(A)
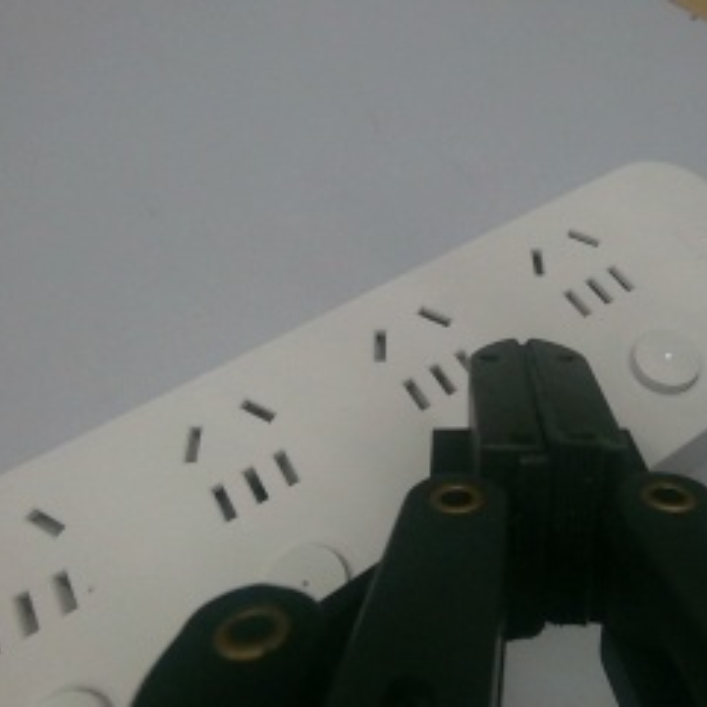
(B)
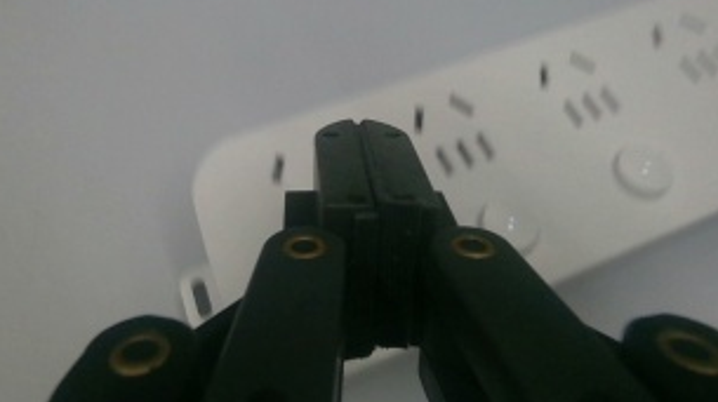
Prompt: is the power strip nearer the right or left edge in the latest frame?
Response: right

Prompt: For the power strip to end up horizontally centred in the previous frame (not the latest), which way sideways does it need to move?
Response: right

